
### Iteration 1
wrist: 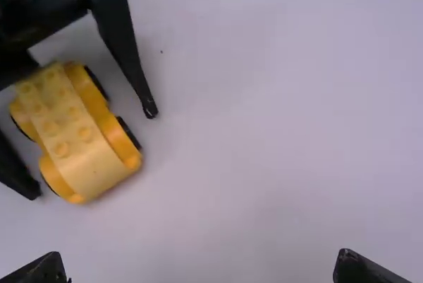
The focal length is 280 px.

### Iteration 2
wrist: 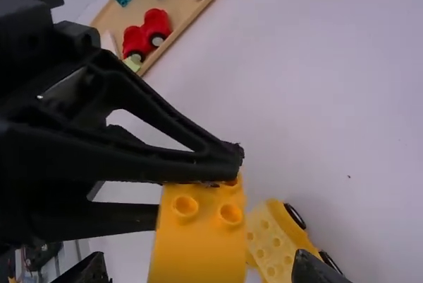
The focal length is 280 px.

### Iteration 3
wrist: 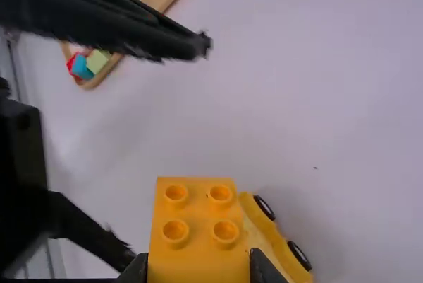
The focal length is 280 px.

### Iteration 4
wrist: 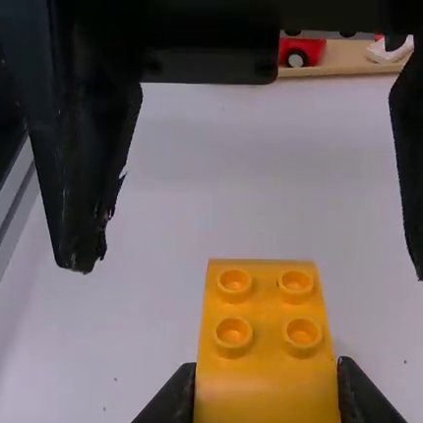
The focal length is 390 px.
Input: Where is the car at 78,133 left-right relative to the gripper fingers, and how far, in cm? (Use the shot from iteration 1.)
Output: left 7.2
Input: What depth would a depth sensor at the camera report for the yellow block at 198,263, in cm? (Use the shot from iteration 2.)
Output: 9.0
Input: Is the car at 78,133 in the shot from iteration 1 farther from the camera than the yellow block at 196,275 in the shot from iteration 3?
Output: yep
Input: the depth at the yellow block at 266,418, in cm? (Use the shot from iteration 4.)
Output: 8.1
